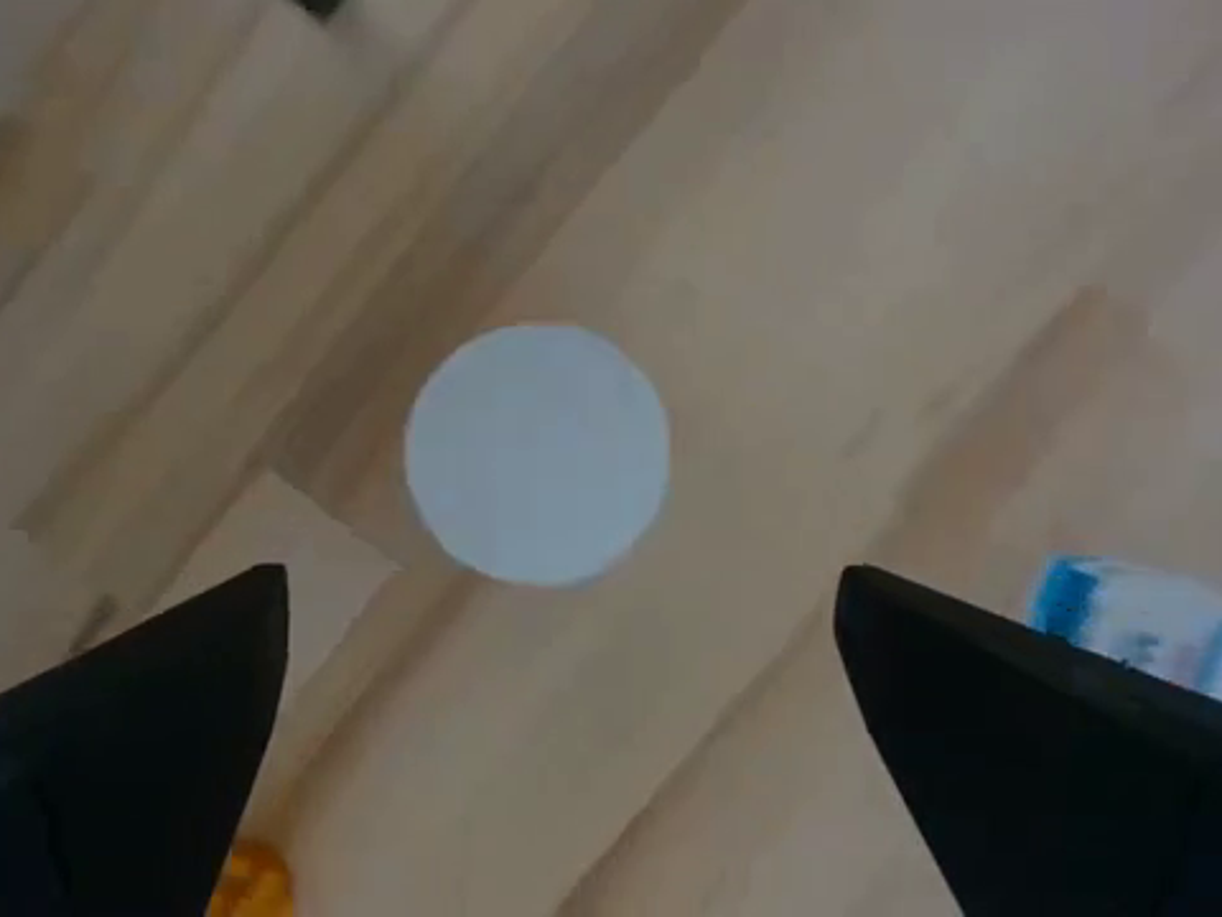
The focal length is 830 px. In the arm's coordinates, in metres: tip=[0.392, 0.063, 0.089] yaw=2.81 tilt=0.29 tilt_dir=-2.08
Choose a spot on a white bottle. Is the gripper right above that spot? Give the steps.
White bottle: at (1205, 638)
Going straight down, the gripper lands at: (553, 566)
Error right in the picture ≈ 0.136 m
Error up in the picture ≈ -0.019 m
Picture right, in the arm's axes = (cos(yaw), sin(yaw)) = (cos(2.81), sin(2.81)) = (-0.946, 0.326)
Picture up, in the arm's axes = (-sin(yaw), cos(yaw)) = (-0.326, -0.946)
Move = error right × picture right + error up × picture up = 0.136 × (-0.946, 0.326) + (-0.019) × (-0.326, -0.946) = (-0.122, 0.062) m
Goal = tip + move = (0.392, 0.063) + (-0.122, 0.062) = (0.270, 0.125) m
Distance to move = √((-0.122)² + 0.062²) = 0.137 m
Lined up (within 0.02 m)? 0.137 ≥ 0.02, so no
